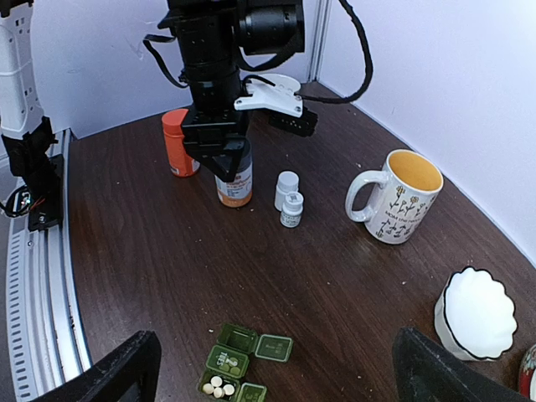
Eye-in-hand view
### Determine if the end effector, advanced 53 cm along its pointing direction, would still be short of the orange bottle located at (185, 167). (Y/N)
N

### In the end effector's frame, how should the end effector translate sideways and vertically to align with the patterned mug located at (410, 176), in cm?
It's 20.3 cm right and 3.7 cm down in the gripper's frame.

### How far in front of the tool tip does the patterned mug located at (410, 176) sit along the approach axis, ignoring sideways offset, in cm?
30.6 cm along the approach axis.

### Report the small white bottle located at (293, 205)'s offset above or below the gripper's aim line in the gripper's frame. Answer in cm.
You'd move 7.6 cm down.

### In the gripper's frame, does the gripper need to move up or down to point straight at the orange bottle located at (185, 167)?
For pointing at the orange bottle located at (185, 167), the required vertical shift in gripper coordinates is down.

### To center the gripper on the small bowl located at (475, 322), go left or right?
That's right.

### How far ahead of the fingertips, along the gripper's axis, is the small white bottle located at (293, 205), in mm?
288 mm or so.

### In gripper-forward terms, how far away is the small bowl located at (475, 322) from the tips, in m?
About 0.150 m, forward only.

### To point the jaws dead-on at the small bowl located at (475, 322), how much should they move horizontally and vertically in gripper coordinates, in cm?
Aligning the claw with the small bowl located at (475, 322) in the end effector's frame takes 28.9 cm right and 19.8 cm down.

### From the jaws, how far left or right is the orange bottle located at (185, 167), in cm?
It comes to 14.7 cm left.

